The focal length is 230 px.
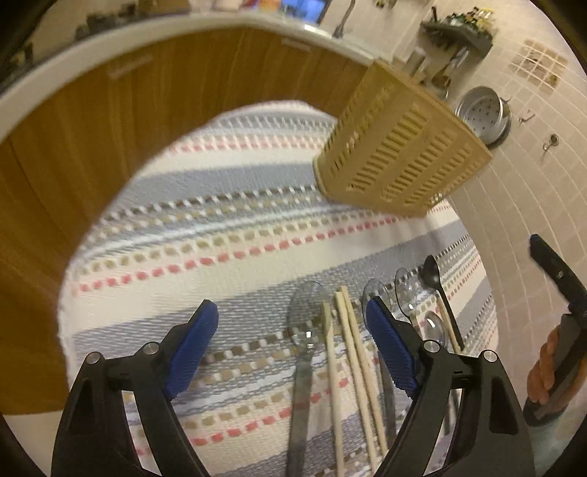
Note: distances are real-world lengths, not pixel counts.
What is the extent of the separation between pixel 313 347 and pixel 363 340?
0.049m

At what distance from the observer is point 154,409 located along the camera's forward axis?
0.041m

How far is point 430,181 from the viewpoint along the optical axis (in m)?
0.220

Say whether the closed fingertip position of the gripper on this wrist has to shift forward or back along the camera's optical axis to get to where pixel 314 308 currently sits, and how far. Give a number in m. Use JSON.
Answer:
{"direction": "forward", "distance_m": 0.045}

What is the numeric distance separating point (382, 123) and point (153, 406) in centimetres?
21.2

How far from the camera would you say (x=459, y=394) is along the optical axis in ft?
0.587

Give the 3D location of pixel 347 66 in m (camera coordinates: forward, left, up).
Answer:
(0.792, -0.252, 0.828)

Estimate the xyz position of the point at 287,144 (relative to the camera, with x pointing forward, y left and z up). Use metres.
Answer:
(0.260, 0.008, 0.123)

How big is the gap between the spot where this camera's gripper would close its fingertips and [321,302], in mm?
54

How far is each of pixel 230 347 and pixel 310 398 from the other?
0.235ft

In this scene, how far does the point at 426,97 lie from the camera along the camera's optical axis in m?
0.123

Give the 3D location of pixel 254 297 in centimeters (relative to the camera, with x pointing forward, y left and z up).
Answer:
(16.3, 2.9, -4.0)

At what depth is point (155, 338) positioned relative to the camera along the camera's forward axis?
4.83 inches

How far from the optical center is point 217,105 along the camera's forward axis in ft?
3.152

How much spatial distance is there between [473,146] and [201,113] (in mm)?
1005

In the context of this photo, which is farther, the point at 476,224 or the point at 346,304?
the point at 476,224

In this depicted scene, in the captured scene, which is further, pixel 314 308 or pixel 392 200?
pixel 392 200

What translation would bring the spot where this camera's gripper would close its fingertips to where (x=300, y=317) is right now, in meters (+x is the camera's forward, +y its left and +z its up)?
(0.038, -0.005, -0.022)

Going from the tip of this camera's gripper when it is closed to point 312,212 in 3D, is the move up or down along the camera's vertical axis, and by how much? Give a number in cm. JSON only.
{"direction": "up", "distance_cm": 6.5}

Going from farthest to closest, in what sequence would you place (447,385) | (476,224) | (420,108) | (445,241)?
(476,224)
(445,241)
(420,108)
(447,385)

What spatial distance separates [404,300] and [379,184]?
0.125 metres

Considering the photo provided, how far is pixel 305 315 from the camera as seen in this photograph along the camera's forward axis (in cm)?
17.0

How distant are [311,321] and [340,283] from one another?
4.6cm

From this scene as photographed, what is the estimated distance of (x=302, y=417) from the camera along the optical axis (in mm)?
130

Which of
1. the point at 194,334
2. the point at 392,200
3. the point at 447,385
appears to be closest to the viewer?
the point at 447,385

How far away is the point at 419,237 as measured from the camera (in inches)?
10.78

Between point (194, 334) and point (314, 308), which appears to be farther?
point (314, 308)
